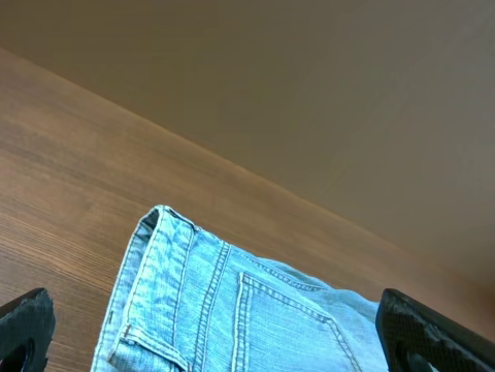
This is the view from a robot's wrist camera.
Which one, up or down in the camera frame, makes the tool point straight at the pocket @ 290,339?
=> Down
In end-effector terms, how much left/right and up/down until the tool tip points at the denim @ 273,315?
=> Right by 6.1 centimeters, down by 21.2 centimeters
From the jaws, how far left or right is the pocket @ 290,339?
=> Right by 7.5 centimeters
